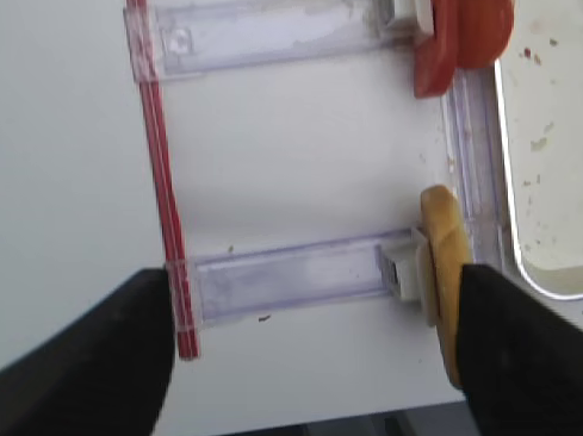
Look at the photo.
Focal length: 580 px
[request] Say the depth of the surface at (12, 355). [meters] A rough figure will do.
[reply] Roughly 0.34 m.
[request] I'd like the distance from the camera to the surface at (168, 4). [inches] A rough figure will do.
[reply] It's roughly 12 in from the lens.
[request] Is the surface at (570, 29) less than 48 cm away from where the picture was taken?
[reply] yes
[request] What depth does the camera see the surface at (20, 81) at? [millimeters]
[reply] Depth: 316 mm.
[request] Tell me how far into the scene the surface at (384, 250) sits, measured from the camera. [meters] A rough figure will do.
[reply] It's about 0.33 m away.
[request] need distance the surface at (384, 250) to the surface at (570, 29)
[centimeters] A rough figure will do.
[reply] That's roughly 16 cm.
